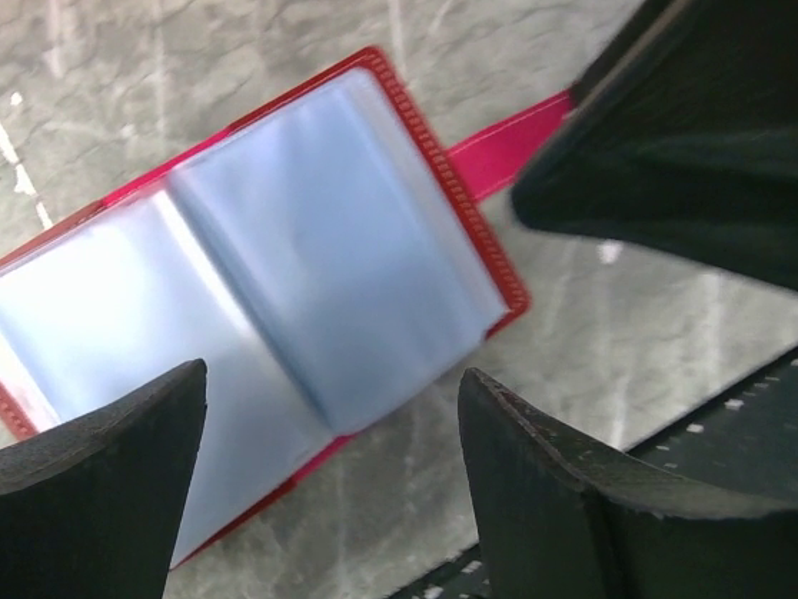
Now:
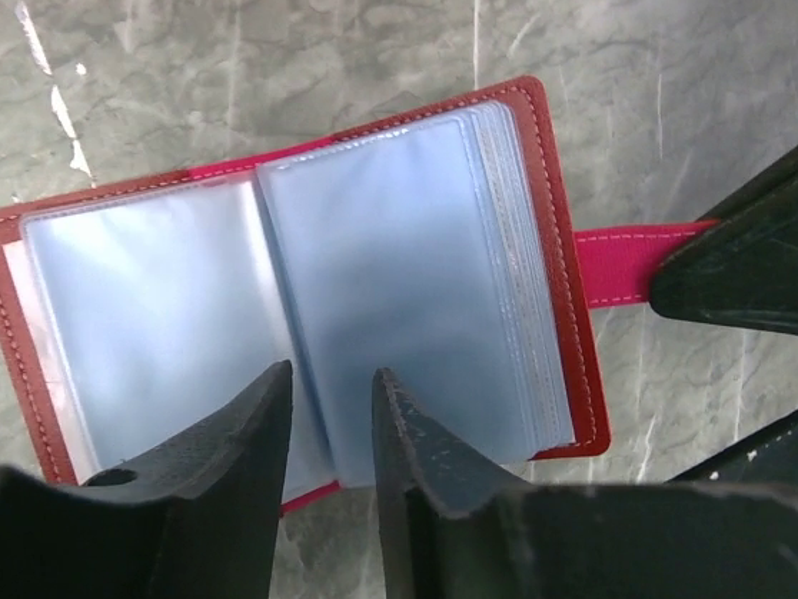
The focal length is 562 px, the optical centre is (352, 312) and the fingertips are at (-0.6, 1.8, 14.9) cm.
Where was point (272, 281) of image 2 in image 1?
[214, 274]
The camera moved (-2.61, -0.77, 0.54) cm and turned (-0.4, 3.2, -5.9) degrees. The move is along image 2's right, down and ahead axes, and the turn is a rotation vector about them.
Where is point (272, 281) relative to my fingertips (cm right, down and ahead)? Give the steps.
In image 1: (214, 274)
Lens distortion: small
Without the rotation = (214, 274) rotated by (0.4, -3.2, 5.9) degrees = (185, 254)
Parallax in x = 185 - 272 = -87 px
Pixels from centre = 185 - 352 = -167 px
Depth = (focal length * move right - pixels from centre * move ahead) / parallax = (562 * (-2.61) - (-167) * 0.54) / (-87) = (-1466.82 - (-90.18)) / (-87) = -1376.64 / (-87) = 15.8 cm
Right of the camera = (x - centre x) * depth / focal length = (272 - 352) * 15.8 / 562 = -2.2 cm
Down from the camera = (y - centre y) * depth / focal length = (281 - 312) * 15.8 / 562 = -0.9 cm
From the fingertips = (right, down, depth) - fingertips = (-2.2, -0.9, 15.8) - (-0.6, 1.8, 14.9) = (-1.6, -2.7, 0.9) cm
If I closed now, would that point be between the fingertips? no
